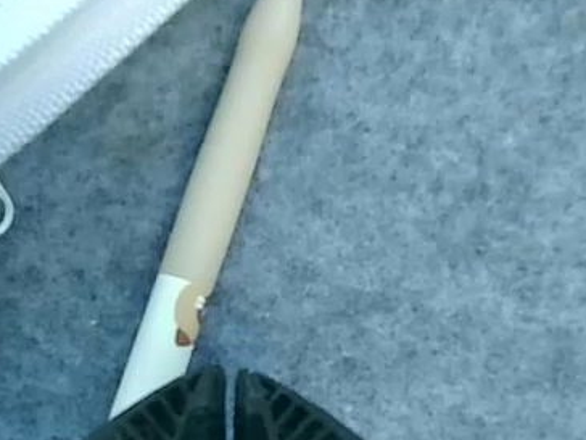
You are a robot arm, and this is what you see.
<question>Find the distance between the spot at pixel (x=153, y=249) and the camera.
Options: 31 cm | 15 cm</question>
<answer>15 cm</answer>
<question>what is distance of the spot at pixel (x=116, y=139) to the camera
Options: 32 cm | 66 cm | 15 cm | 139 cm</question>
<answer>15 cm</answer>
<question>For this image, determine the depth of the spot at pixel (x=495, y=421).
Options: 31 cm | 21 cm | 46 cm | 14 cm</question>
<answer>14 cm</answer>
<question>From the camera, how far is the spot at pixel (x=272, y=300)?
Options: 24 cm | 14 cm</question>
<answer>14 cm</answer>
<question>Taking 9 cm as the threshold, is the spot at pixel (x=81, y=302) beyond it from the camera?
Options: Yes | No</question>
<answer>Yes</answer>
